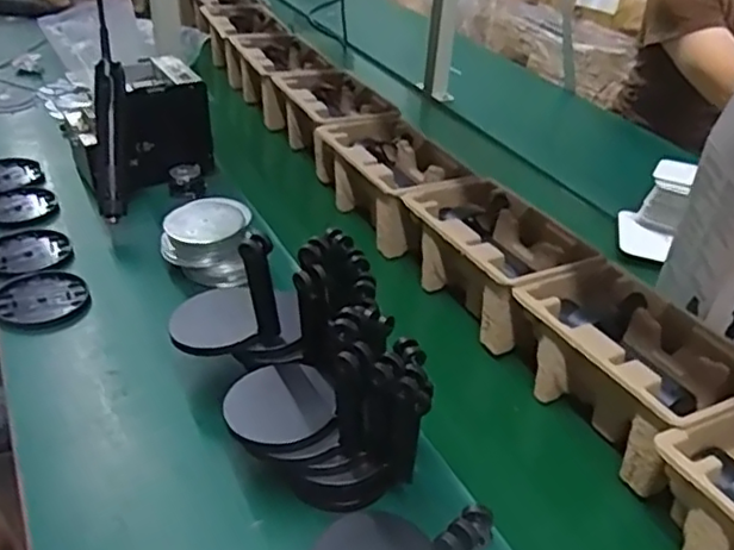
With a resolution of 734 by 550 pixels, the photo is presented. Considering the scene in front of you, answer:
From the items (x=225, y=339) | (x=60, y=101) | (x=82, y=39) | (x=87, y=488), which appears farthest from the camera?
(x=60, y=101)

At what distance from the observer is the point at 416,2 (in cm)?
242.1

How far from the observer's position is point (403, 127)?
3.555ft

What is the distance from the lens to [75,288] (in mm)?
819

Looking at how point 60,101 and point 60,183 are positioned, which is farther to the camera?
point 60,101

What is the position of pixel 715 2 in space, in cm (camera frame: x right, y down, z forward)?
(66.9, -52.1, 132.9)

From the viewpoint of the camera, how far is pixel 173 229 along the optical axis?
836mm

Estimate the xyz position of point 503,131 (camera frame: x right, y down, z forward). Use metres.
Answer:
(0.299, -0.312, 1.515)

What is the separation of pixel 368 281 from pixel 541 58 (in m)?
2.054

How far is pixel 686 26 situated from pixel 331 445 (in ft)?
3.934

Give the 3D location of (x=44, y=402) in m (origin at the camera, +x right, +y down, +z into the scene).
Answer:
(-0.311, 0.124, 0.670)

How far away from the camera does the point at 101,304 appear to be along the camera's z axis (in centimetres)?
81.6

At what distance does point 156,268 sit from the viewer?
870 mm

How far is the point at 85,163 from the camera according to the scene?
3.342 feet

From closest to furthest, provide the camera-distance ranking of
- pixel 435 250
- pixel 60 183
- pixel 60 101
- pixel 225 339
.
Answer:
pixel 225 339, pixel 435 250, pixel 60 183, pixel 60 101

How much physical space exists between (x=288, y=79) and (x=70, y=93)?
1.404 ft

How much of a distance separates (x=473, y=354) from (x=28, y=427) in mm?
483

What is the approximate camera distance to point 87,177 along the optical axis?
1040mm

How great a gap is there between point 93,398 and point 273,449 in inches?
8.65

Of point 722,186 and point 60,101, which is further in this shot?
point 60,101

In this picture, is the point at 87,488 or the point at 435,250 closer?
the point at 87,488

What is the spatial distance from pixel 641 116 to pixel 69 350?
1300mm

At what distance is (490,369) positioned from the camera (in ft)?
2.640
